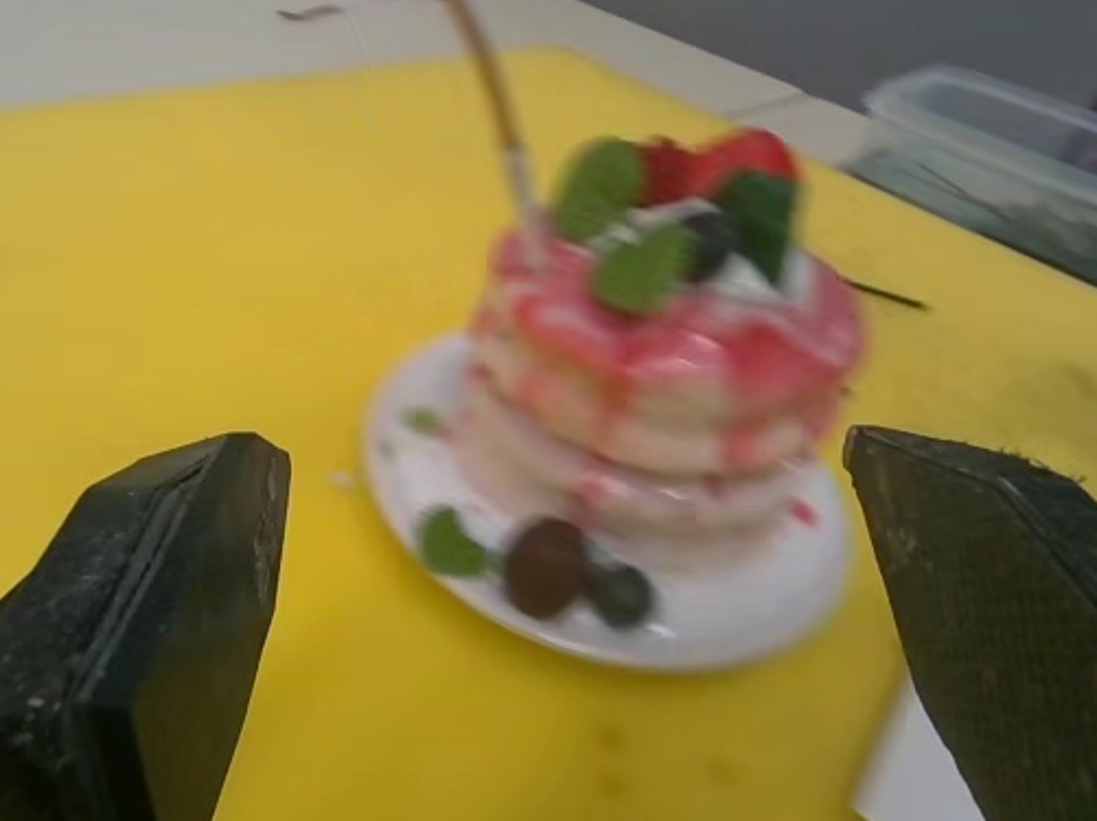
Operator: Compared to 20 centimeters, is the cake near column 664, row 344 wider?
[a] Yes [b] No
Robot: [b] No
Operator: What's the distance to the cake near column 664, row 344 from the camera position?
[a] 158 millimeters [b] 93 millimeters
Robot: [a] 158 millimeters
